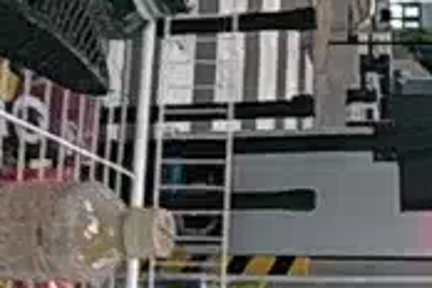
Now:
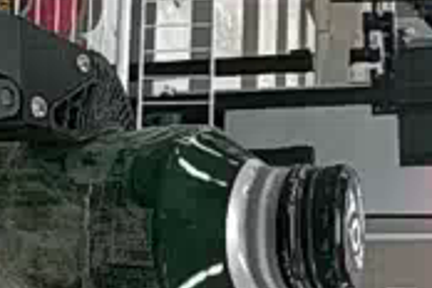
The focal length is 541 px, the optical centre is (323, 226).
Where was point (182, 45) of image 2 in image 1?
[185, 83]
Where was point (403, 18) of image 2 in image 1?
[398, 60]
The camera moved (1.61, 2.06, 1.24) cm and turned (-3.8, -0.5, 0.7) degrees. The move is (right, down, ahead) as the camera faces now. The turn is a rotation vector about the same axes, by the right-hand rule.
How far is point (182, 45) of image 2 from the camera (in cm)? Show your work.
Match in image 1: (185, 83)
Lens distortion: small
Without the rotation = (185, 83) rotated by (3.8, 0.5, -0.7) degrees = (185, 46)
Parallax in x = 185 - 182 = 3 px, too small to triangulate
Estimated depth ~ 224.5 cm
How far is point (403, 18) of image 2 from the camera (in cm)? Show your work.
Match in image 1: (398, 60)
Lens distortion: small
Without the rotation = (398, 60) rotated by (3.8, 0.5, -0.7) degrees = (402, 19)
Parallax in x = 402 - 403 = -1 px, too small to triangulate
Estimated depth ~ 865.1 cm
